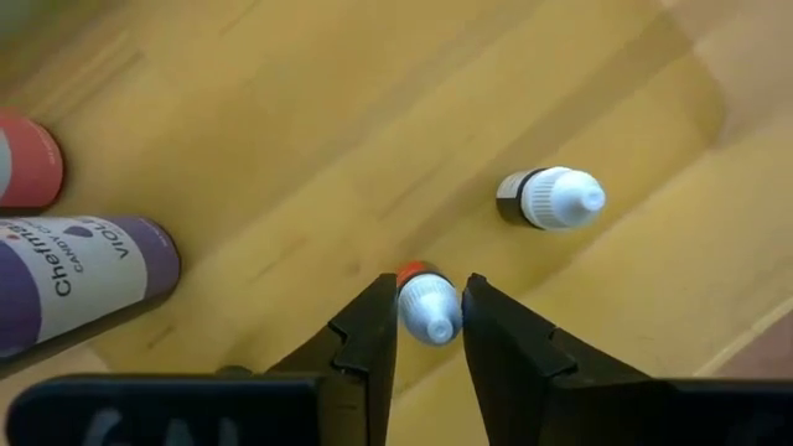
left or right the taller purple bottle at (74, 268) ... left
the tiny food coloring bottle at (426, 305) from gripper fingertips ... 10 millimetres
